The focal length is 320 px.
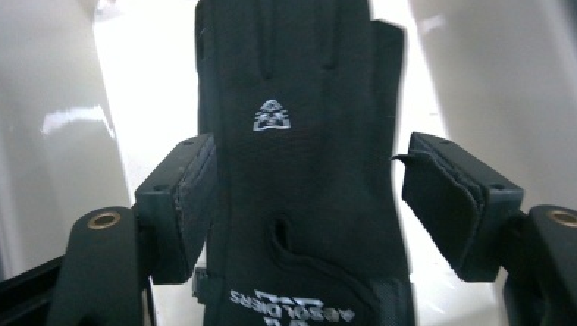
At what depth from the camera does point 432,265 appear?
17.5 centimetres

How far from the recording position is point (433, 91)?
185 millimetres

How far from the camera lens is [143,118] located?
172 millimetres

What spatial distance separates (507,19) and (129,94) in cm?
22.8

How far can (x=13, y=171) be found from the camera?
0.475 ft

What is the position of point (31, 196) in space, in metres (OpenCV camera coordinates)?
(-0.121, 0.016, 0.149)

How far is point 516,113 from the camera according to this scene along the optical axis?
0.615ft

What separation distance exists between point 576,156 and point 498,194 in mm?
174

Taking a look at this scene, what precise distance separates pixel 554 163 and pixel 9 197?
0.288 meters

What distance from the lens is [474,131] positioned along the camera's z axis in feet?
0.605

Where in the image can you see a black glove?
[303, 74]

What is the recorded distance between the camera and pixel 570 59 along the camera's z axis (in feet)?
0.636

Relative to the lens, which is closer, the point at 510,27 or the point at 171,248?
the point at 171,248

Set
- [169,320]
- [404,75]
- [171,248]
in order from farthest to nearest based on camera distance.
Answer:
[404,75] > [169,320] > [171,248]

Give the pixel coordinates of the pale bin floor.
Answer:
(429,243)

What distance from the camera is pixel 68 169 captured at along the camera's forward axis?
0.159 metres

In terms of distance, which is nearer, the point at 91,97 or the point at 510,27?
the point at 91,97

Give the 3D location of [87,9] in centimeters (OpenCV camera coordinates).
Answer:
(-10.7, -8.2, 16.9)
